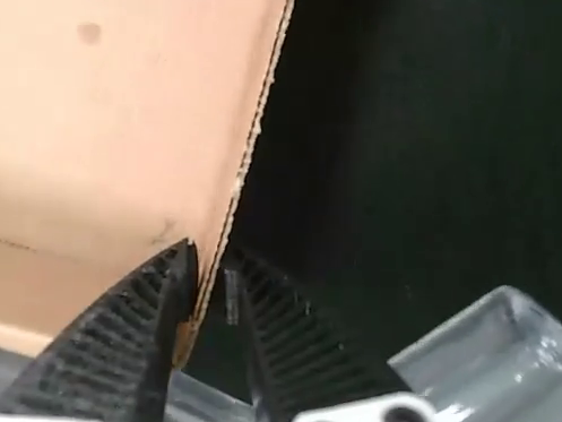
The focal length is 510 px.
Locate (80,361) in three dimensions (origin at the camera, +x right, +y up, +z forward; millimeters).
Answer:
(-37, -27, 93)

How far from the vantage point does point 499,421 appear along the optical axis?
16.6 centimetres

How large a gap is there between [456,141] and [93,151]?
0.11 meters

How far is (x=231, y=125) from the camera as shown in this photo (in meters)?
0.15

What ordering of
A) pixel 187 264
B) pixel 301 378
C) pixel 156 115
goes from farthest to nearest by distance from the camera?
pixel 156 115 > pixel 187 264 > pixel 301 378

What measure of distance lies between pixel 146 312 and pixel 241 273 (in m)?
0.03

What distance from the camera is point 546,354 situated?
0.551 ft

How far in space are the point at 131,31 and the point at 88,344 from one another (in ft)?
0.30

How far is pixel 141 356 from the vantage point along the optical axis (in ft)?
0.32

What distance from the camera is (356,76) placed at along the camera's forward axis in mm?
158

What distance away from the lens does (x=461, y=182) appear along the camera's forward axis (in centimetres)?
16.3

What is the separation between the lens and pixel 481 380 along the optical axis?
165mm

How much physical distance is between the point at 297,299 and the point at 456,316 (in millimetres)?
76

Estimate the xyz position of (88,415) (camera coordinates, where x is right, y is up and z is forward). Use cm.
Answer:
(-3.1, -3.3, 8.2)

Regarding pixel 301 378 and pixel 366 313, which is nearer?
pixel 301 378

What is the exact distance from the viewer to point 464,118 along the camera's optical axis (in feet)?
0.53

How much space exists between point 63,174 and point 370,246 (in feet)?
0.32

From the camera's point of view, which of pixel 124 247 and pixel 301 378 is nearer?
pixel 301 378

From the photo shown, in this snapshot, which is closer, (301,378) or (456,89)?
(301,378)

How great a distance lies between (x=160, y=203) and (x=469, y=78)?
0.334ft

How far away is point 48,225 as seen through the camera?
0.15 meters

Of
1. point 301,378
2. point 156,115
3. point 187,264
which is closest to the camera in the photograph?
point 301,378

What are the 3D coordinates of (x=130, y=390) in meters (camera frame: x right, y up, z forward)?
(-0.026, -0.031, 0.088)
